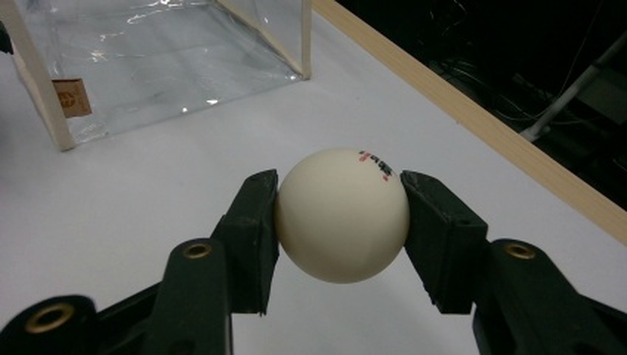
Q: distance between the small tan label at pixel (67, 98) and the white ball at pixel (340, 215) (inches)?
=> ~9.7 in
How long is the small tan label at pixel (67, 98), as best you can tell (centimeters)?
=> 2.8 cm or so.
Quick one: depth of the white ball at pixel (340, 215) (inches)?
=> Somewhere near 3.2 in.
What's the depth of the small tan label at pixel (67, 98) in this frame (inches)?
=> Close to 9.0 in.
